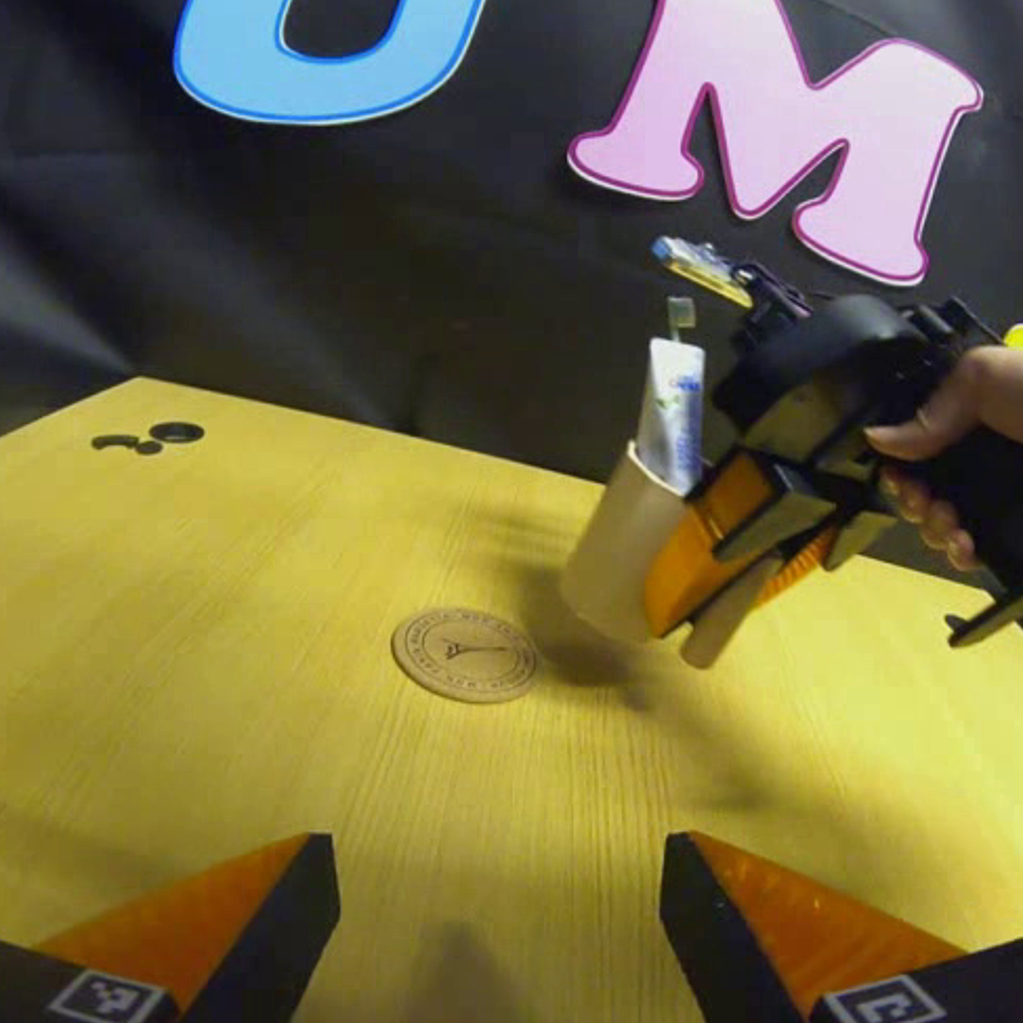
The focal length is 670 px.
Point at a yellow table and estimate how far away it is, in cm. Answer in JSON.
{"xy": [112, 683], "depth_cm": 28.1}
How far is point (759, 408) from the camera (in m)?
0.23
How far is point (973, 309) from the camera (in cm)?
53.7
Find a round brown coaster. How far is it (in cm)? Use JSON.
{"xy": [467, 654], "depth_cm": 38.1}
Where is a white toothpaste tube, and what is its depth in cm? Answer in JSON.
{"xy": [671, 410], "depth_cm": 31.8}
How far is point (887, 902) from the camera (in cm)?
25.5
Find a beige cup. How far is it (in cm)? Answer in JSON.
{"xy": [616, 549], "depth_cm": 33.7}
